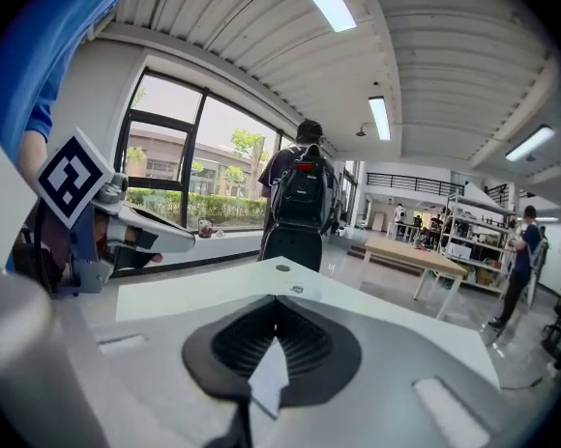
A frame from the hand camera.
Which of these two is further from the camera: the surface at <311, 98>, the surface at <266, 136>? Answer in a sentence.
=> The surface at <266, 136> is the more distant one.
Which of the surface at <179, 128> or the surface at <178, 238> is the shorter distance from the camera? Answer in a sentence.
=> The surface at <178, 238> sits closer.
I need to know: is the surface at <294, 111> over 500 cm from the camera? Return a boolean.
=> false
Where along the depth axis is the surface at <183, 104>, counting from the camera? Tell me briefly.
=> Estimated at 147 cm.
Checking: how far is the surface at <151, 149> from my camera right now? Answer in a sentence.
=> It's about 139 cm away.
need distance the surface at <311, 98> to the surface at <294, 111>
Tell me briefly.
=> Approximately 49 cm.
